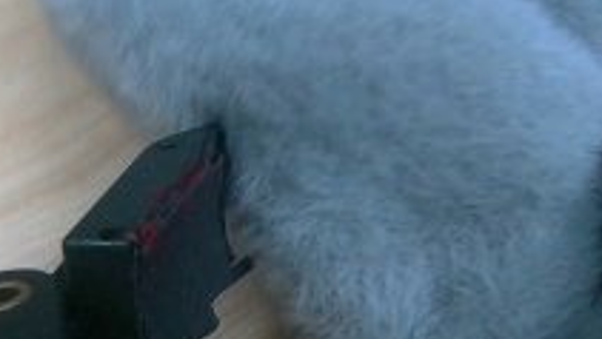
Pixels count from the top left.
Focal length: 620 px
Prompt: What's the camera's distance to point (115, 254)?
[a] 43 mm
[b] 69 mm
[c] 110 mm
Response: [b]

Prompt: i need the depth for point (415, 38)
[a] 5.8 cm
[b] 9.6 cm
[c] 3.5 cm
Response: [b]

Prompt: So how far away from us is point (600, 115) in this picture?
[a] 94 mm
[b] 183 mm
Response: [a]

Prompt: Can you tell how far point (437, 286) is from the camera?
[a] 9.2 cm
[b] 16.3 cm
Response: [a]

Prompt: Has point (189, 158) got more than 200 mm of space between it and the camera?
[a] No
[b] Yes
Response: [a]

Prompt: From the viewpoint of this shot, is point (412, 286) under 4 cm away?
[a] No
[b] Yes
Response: [a]

